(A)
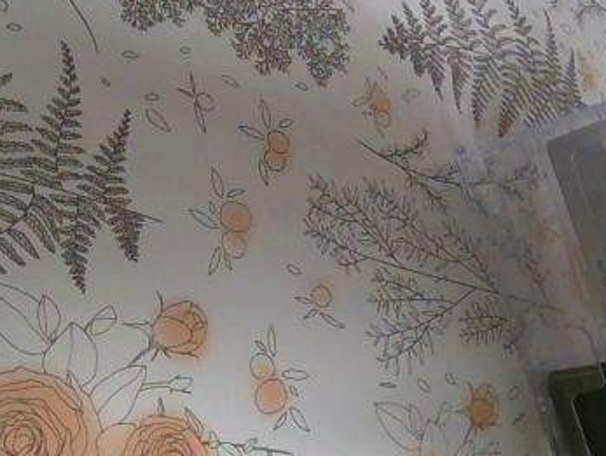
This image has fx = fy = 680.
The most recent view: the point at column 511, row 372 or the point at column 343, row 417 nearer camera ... the point at column 343, row 417
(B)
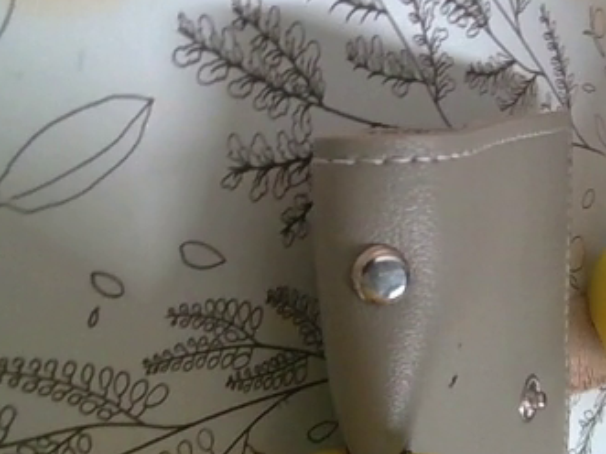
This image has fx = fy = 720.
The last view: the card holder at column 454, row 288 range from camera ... 3.8 inches
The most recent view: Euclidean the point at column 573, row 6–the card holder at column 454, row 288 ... 3.6 inches
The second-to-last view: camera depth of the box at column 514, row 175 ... 13.3 inches
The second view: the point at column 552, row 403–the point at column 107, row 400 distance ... 3.7 inches
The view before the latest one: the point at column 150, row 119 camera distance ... 8.8 inches
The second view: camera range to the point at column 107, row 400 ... 3.4 inches
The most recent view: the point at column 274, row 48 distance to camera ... 3.8 inches
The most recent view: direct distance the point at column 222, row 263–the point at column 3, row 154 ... 1.2 inches
